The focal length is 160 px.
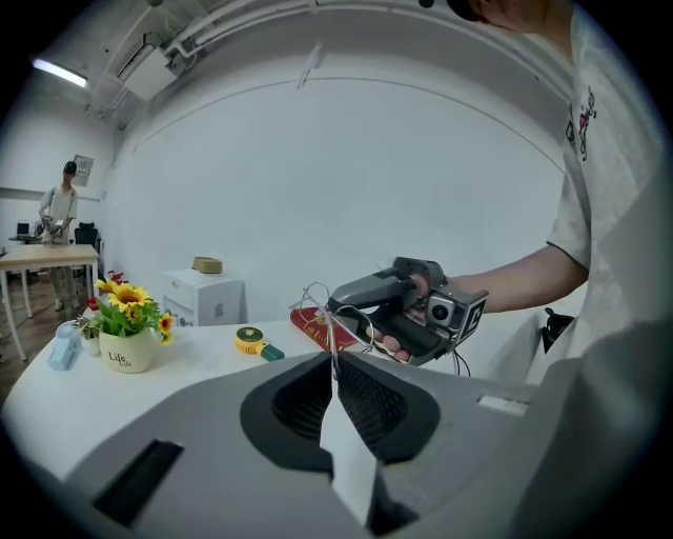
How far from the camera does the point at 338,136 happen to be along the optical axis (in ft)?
2.263

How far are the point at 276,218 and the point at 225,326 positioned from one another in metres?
0.548

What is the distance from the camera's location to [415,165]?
0.659 meters

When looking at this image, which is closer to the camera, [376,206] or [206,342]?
[206,342]

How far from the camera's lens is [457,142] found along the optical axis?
614mm

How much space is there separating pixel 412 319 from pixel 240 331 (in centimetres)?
42.0

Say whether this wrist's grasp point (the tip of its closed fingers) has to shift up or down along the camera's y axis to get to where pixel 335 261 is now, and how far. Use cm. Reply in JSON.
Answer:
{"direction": "up", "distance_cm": 9.0}

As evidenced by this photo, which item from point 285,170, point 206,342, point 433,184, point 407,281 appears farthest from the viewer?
point 285,170

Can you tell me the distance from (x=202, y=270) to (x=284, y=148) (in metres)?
0.757

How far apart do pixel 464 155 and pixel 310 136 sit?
2.797 ft

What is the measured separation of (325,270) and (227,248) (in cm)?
58.2

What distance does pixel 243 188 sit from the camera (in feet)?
2.512

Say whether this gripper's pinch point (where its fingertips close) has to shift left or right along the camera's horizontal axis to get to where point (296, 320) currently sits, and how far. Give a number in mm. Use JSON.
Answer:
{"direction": "left", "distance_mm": 158}

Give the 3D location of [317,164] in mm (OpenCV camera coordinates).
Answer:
(-94, -529, 713)

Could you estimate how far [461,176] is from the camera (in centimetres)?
63.2

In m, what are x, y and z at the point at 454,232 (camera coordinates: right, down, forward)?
(0.583, -0.184, 0.661)

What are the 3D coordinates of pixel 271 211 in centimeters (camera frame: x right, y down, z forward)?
(-32.8, -30.0, 75.5)

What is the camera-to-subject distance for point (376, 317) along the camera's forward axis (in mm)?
194

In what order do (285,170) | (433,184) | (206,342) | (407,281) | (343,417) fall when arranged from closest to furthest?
1. (407,281)
2. (343,417)
3. (206,342)
4. (433,184)
5. (285,170)

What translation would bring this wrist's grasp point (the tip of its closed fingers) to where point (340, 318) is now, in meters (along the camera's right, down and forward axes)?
(-0.003, 0.001, 0.061)

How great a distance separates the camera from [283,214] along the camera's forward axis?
0.749 meters

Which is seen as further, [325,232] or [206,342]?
[325,232]

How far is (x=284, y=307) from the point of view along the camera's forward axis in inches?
30.91

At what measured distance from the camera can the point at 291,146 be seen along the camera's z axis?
0.720 m

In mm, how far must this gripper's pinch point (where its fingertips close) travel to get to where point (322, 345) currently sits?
399

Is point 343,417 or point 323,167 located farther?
point 323,167

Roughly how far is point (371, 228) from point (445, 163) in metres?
0.548
